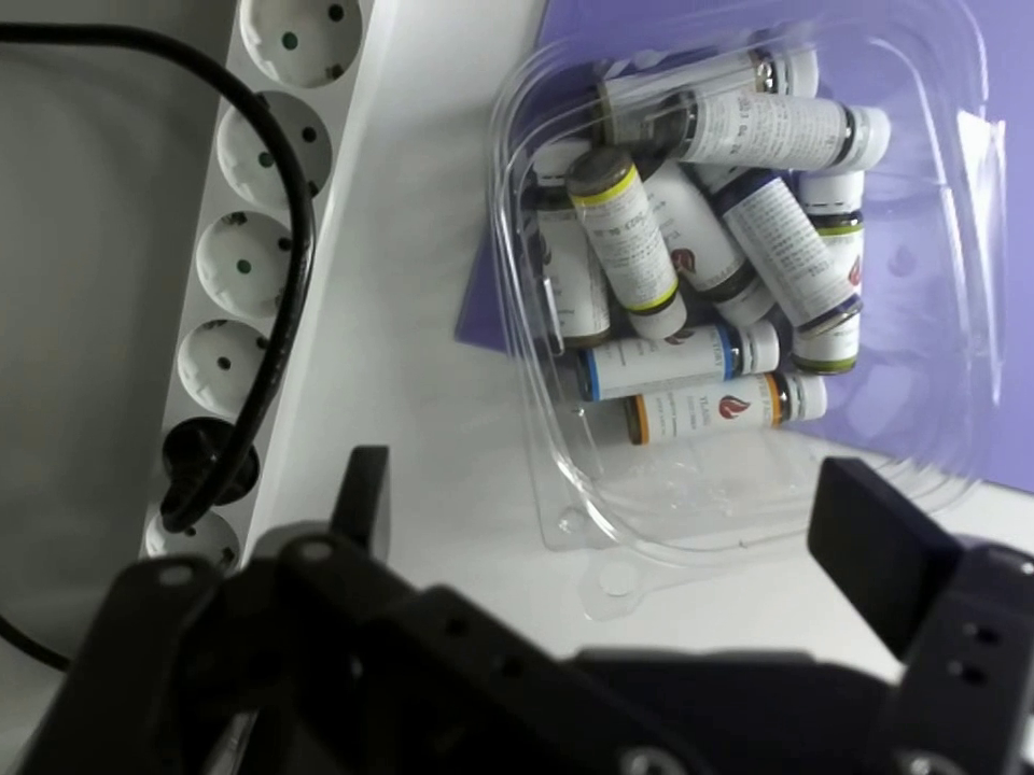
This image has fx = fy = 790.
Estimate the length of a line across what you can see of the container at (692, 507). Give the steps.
Physical size ≈ 20.3 cm
Edge pixels: (507, 334), (1003, 256)
Size in pixels = sqrt((1003 - 507)^2 + (334 - 256)^2) = 502 px
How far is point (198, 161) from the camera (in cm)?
31.8
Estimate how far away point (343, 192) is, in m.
0.303
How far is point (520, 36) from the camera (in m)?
0.297
